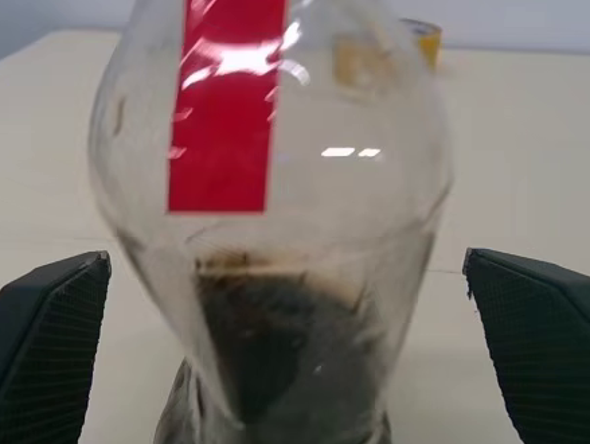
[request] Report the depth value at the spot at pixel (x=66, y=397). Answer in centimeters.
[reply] 7.4 cm
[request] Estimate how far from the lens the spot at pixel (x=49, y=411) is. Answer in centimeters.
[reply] 6.9 cm
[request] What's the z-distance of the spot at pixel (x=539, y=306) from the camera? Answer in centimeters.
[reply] 8.2 cm
